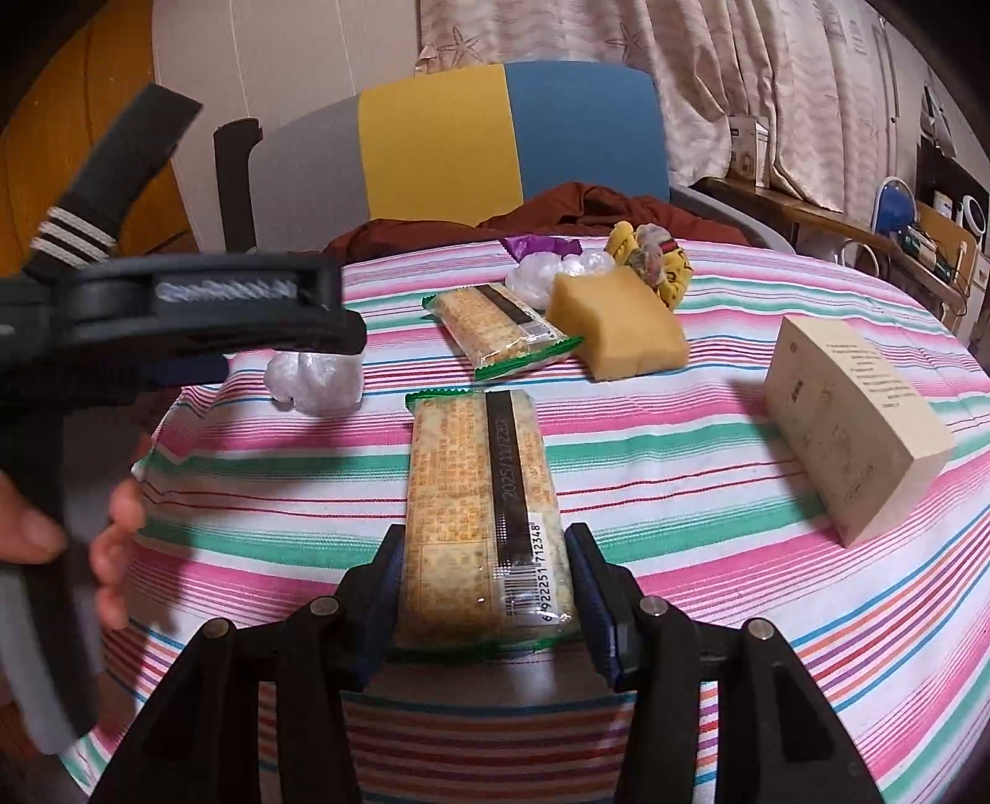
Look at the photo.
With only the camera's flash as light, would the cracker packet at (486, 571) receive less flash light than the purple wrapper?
No
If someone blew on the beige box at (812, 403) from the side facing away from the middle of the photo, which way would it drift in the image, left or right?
Left
